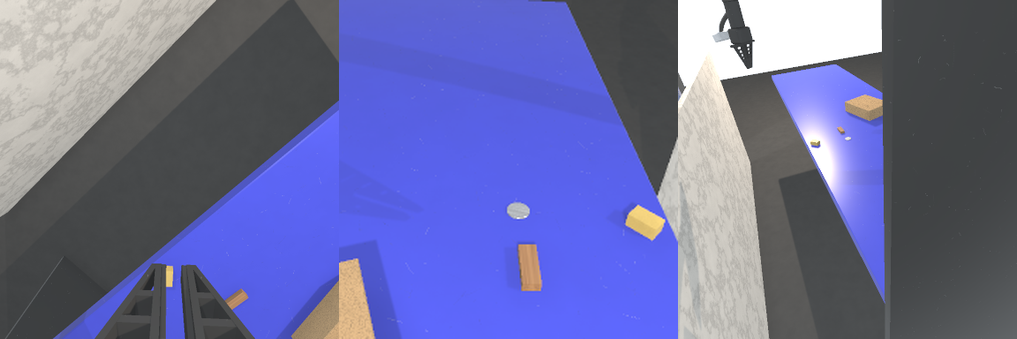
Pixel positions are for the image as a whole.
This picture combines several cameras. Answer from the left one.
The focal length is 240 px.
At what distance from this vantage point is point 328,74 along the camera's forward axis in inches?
39.10

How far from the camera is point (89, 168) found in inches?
42.16

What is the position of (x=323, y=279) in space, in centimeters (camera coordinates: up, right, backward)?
(-20.1, 27.8, -43.6)

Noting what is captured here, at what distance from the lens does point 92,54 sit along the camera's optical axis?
44.8 cm

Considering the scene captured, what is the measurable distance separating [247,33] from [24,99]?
901mm

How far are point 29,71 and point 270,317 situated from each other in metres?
0.59

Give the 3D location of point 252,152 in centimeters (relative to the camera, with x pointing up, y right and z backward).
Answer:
(7.9, 36.7, -106.6)

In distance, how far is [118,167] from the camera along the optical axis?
3.519ft

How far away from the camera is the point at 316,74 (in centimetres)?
99.2

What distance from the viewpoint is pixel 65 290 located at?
104.1cm

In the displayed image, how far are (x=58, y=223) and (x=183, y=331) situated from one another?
88.3 centimetres

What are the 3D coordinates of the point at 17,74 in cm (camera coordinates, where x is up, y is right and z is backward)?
(12.9, -20.7, -31.5)

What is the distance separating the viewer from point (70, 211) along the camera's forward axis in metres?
1.12

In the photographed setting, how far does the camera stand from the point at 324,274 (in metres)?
0.43

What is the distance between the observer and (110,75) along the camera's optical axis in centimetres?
64.0
